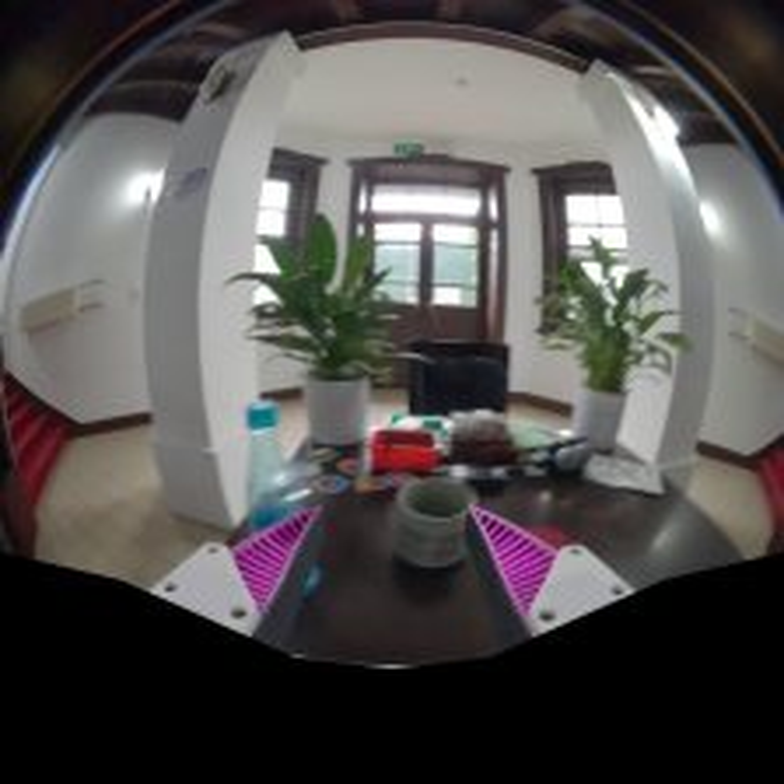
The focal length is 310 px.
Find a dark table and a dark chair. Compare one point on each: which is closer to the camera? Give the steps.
Dark table: at (369, 603), depth ≈ 28.8 cm
Dark chair: at (453, 376), depth ≈ 124.3 cm
Depths: 28.8 < 124.3
Closer to the camera: dark table
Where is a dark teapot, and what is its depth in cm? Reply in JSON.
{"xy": [484, 435], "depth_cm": 64.8}
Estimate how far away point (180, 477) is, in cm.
124.9
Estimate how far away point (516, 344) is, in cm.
330.1
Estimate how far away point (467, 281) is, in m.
3.540
